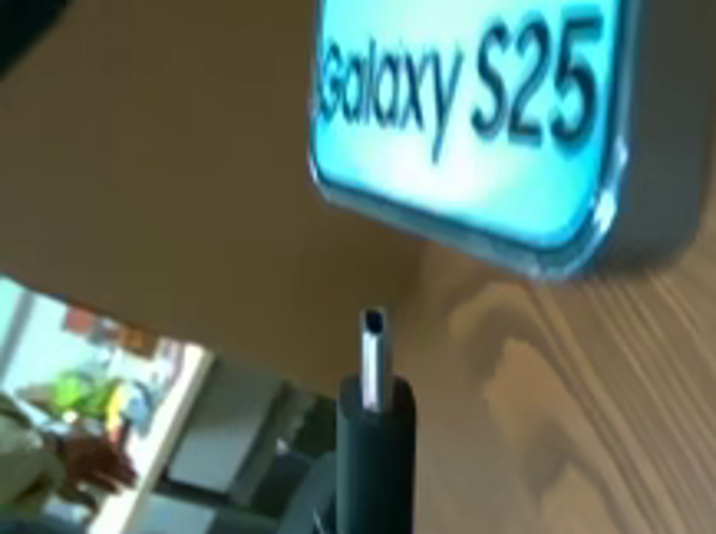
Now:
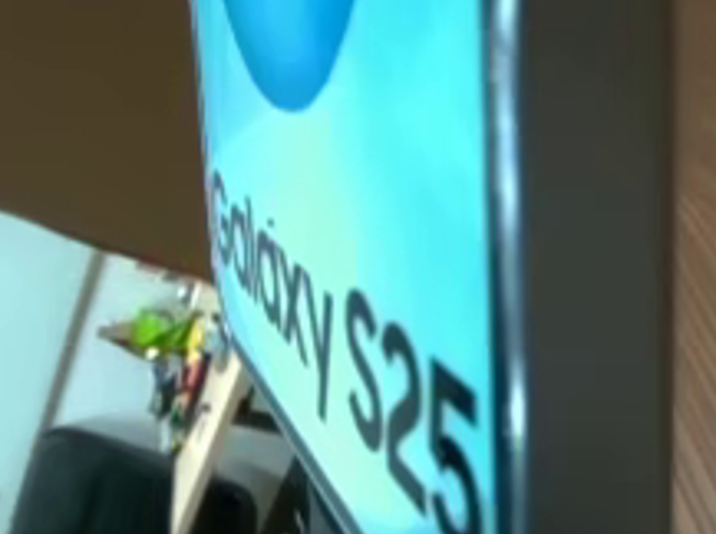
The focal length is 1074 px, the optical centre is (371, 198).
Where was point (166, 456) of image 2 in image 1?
[78, 526]
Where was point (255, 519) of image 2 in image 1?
out of view
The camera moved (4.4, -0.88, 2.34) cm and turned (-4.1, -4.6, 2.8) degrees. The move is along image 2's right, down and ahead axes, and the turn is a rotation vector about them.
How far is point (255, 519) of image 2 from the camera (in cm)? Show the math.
Same point in image 1: out of view, so can't triangulate
Depth ≈ 250.2 cm
